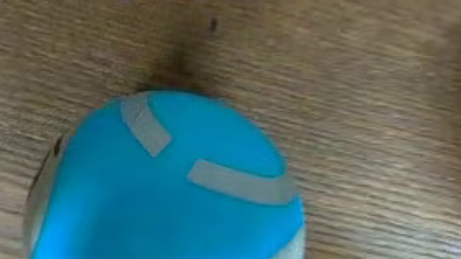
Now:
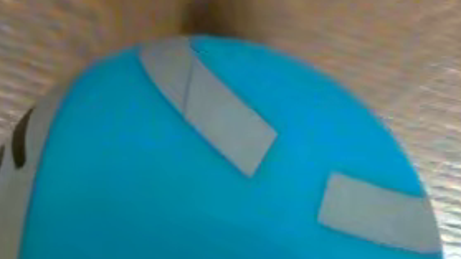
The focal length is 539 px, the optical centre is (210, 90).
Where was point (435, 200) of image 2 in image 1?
[356, 194]
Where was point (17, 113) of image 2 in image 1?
[54, 133]
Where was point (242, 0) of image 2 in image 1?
[210, 52]
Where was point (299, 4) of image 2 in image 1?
[250, 54]
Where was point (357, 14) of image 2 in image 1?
[290, 60]
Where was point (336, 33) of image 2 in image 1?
[276, 74]
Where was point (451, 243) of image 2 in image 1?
[372, 227]
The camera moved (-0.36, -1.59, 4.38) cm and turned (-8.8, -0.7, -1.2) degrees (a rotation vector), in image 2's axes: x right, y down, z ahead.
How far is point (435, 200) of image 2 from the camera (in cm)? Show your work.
Match in image 1: (356, 194)
Lens distortion: small
Corrected for the turn = (356, 194) rotated by (8.8, 0.7, 1.2) degrees = (359, 113)
Parallax in y = 113 - 200 = -87 px
Pixels from centre = 113 - 90 = 23 px
Depth = (focal length × move down - pixels from centre × move ahead) / parallax = (539 × (-1.59) - 23 × 4.38) / (-87) = (-857.01 - 100.74) / (-87) = -957.75 / (-87) = 11.0 cm
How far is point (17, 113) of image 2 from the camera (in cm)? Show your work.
Match in image 1: (54, 133)
Lens distortion: small
Corrected for the turn = (54, 133) rotated by (8.8, 0.7, 1.2) degrees = (61, 47)
Parallax in y = 47 - 113 = -66 px
Pixels from centre = 47 - 90 = -43 px
Depth = (focal length × move down - pixels from centre × move ahead) / parallax = (539 × (-1.59) - (-43) × 4.38) / (-66) = (-857.01 - (-188.34)) / (-66) = -668.67 / (-66) = 10.1 cm
